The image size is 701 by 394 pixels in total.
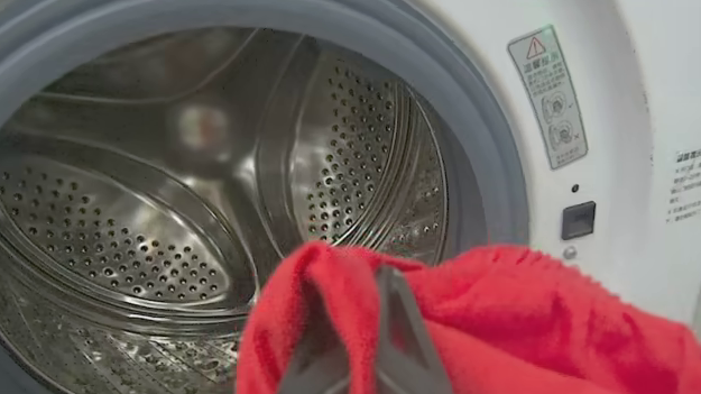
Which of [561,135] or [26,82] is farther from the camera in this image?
[561,135]

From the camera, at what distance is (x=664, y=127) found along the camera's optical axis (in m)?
0.31

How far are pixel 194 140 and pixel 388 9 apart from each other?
0.43 m

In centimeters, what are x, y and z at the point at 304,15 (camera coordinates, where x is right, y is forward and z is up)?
(-2.0, 24.9, 7.8)

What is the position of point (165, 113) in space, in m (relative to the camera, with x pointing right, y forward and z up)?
(-0.202, 0.624, 0.089)

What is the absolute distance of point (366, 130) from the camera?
0.72 meters

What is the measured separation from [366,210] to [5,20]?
1.824 feet

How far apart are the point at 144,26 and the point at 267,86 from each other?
42.4 centimetres

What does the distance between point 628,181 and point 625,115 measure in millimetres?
44

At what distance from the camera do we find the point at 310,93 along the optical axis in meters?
0.68

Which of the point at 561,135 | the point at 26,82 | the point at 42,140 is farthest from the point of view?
the point at 42,140

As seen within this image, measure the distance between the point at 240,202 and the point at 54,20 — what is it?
0.47m

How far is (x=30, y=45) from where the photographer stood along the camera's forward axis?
22.8 centimetres

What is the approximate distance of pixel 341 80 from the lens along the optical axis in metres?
0.68

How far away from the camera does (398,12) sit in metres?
0.26

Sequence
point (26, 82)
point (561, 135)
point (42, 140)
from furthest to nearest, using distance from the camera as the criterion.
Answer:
point (42, 140)
point (561, 135)
point (26, 82)

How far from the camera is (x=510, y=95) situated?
0.968ft

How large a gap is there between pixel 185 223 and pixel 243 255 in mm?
84

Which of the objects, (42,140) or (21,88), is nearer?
(21,88)

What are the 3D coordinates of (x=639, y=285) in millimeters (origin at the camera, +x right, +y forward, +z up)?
(189, 348, -58)

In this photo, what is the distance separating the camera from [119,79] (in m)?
0.59

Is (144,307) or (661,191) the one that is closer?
(661,191)

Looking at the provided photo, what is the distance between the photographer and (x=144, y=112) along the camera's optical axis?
24.22 inches
